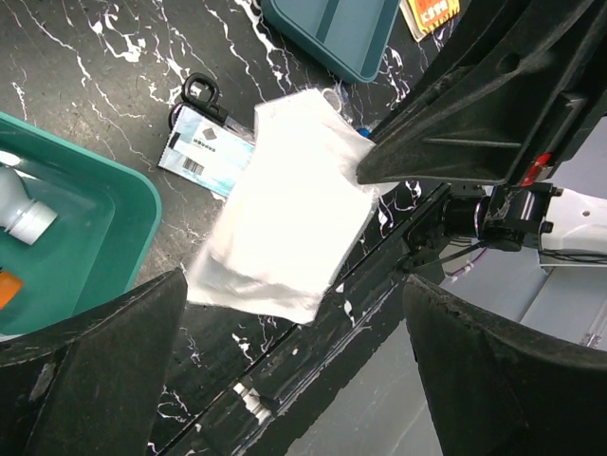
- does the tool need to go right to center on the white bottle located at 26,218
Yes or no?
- No
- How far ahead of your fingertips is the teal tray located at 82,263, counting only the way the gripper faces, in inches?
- Something like 3.5 inches.
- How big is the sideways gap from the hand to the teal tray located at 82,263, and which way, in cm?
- About 17.3 centimetres to the left.
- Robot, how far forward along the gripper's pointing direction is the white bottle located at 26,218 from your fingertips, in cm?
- That'd be 8.3 centimetres.
